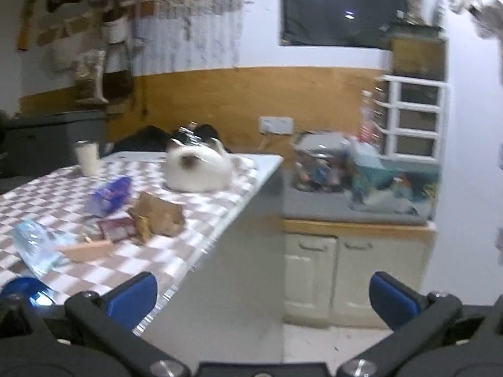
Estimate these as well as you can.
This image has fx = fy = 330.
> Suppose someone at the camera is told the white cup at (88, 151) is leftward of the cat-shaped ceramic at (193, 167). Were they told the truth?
yes
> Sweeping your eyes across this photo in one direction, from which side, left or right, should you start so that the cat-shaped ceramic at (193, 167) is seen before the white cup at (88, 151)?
right
